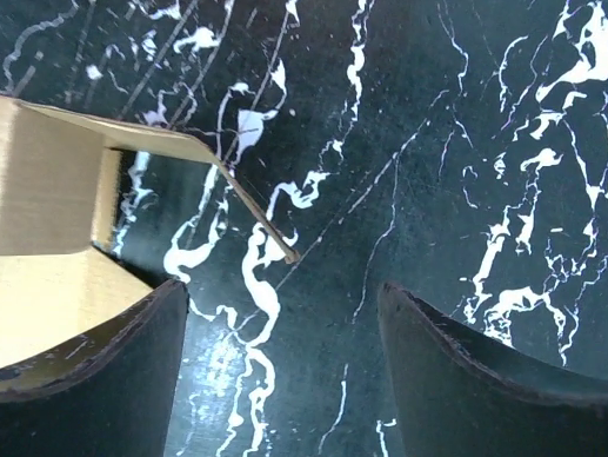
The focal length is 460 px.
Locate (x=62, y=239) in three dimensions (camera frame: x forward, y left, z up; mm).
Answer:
(158, 85, -4)

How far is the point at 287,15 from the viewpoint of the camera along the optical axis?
0.750ft

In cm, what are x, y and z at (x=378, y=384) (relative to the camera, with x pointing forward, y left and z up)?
(25.3, -4.1, -8.6)

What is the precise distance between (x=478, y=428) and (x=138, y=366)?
6.9 cm

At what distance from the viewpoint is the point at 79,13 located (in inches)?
8.56

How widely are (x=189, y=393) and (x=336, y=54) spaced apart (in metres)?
0.192

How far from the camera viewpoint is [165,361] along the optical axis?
12.0cm

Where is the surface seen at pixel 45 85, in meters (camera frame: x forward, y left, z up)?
(0.219, 0.126, 0.069)

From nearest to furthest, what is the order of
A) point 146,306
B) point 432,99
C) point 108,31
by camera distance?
point 146,306 < point 108,31 < point 432,99

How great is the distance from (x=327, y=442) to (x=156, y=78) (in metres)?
0.212

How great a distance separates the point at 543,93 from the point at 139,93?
209 millimetres

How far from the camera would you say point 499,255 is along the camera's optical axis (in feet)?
0.831

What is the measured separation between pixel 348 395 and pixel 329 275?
0.068m

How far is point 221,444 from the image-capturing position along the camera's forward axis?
0.247m

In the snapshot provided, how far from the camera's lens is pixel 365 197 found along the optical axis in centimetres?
24.2

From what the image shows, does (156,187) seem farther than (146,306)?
Yes

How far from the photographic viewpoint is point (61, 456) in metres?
0.065

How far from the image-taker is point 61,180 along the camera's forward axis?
0.154 metres

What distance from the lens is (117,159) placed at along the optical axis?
0.732 ft

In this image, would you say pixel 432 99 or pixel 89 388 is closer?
pixel 89 388

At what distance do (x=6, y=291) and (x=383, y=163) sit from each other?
20.3 centimetres

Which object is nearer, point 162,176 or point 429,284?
point 162,176

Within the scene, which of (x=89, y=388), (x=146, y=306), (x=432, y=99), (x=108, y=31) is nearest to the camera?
(x=89, y=388)
